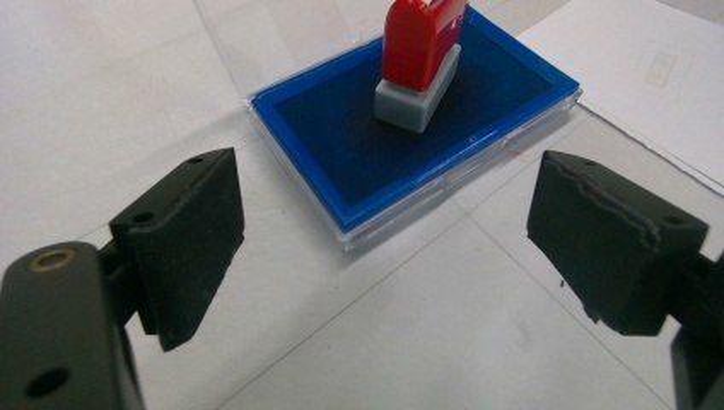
The spot at pixel [214, 316] — depth?
(A) 138 mm
(B) 25 mm
(C) 78 mm
(D) 44 mm
A
What distance is the spot at pixel [555, 255] from the camera at?
(A) 43 mm
(B) 63 mm
(C) 133 mm
(D) 91 mm
D
Between the spot at pixel [414, 98] and the spot at pixel [555, 255], what's the distance?
(A) 33 mm
(B) 20 mm
(C) 54 mm
(D) 87 mm
D
distance from camera to the spot at pixel [550, 197]?
(A) 91 mm
(B) 392 mm
(C) 241 mm
(D) 148 mm
A
Which is closest to the camera between the spot at pixel [414, 98] and the spot at pixel [258, 84]?
(A) the spot at pixel [414, 98]
(B) the spot at pixel [258, 84]
A
camera distance: the spot at pixel [678, 180] less than the spot at pixel [340, 33]?
(A) No
(B) Yes
B
